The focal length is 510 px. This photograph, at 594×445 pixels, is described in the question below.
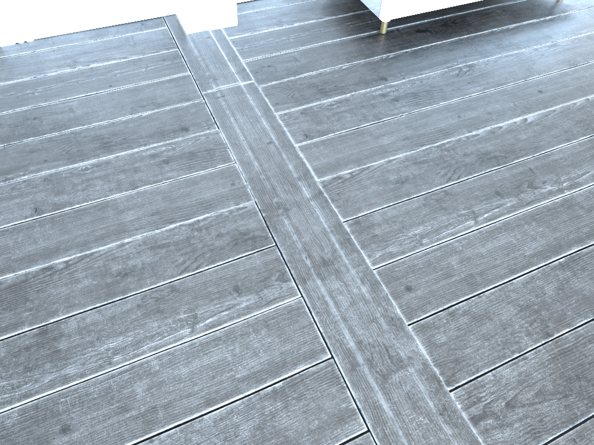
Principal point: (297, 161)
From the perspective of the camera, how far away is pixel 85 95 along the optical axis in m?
1.84

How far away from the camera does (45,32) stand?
2064 millimetres

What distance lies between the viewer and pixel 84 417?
3.59 ft

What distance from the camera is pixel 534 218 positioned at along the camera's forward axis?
1.53 metres

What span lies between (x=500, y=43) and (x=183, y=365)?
71.2 inches

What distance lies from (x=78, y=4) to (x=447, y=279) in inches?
68.2

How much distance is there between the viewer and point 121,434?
1.07 meters

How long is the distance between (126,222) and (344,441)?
812 mm

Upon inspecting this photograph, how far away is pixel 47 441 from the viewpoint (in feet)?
3.48

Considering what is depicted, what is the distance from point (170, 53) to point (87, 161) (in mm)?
631

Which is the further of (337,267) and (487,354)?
(337,267)

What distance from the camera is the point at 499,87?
1976 mm

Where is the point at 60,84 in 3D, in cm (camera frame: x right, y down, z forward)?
(-87, -28, 188)

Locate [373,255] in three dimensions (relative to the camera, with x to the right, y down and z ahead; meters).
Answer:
(0.21, 0.26, 1.41)

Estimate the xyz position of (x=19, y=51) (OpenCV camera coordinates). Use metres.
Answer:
(-1.09, -0.43, 2.00)

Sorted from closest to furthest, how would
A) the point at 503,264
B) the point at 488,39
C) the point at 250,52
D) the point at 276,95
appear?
the point at 503,264, the point at 276,95, the point at 250,52, the point at 488,39

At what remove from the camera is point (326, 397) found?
114 centimetres

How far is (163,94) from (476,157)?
1121 millimetres

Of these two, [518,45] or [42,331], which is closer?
[42,331]

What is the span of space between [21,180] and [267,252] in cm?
79

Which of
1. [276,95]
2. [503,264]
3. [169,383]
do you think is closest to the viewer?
[169,383]

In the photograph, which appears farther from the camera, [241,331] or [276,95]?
[276,95]

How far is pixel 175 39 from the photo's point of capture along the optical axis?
2.11 m
